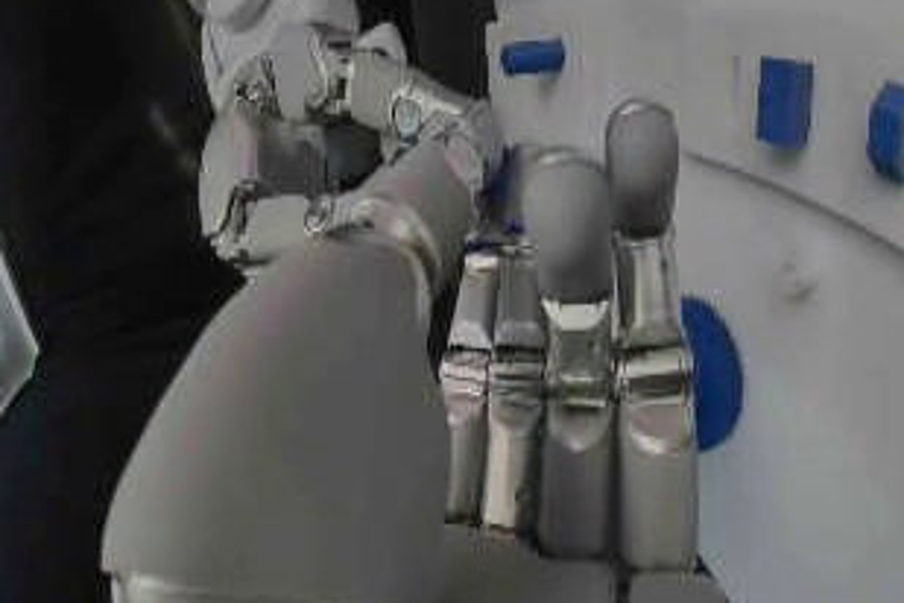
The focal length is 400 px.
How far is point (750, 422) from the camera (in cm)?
12.8
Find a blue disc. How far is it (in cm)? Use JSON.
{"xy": [709, 373], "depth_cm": 13.7}
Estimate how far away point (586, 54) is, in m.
0.20
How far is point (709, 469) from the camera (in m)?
0.16
